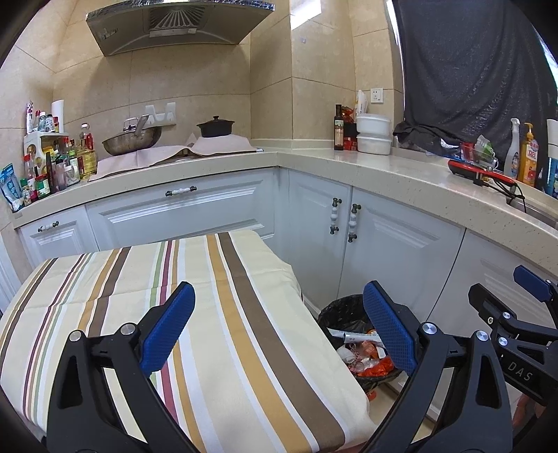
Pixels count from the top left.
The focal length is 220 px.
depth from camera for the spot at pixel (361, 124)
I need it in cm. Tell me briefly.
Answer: From the lens, the spot at pixel (361, 124) is about 89 cm away.
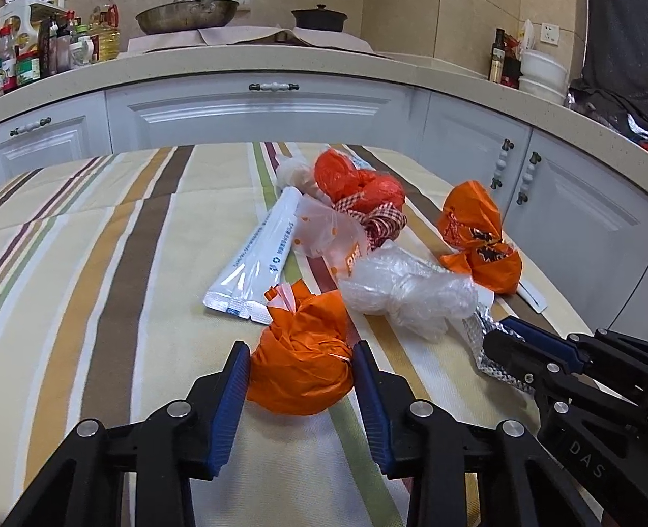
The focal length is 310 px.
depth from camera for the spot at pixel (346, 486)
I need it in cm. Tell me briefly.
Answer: From the lens, the spot at pixel (346, 486) is about 11 cm away.
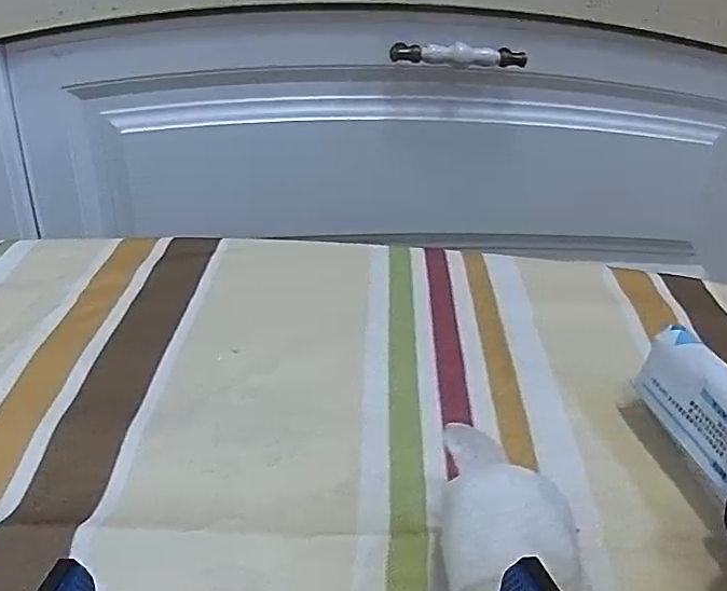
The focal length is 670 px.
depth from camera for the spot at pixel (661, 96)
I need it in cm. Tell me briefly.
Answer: From the lens, the spot at pixel (661, 96) is about 59 cm away.
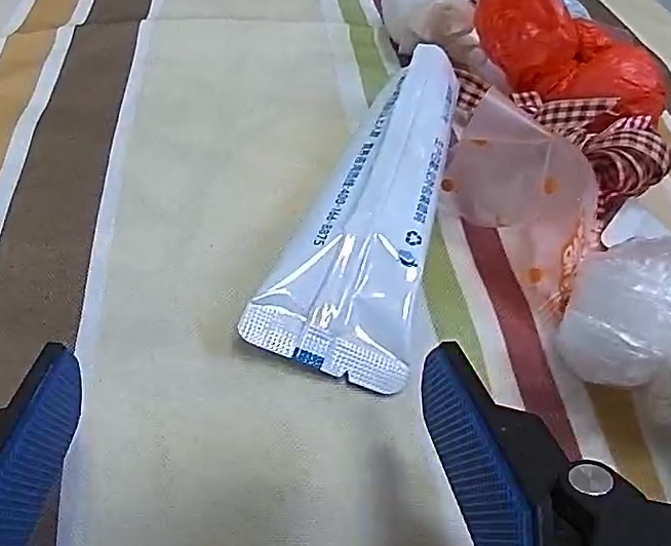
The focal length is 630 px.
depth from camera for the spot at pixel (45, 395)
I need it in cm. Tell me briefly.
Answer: From the lens, the spot at pixel (45, 395) is about 10 cm away.
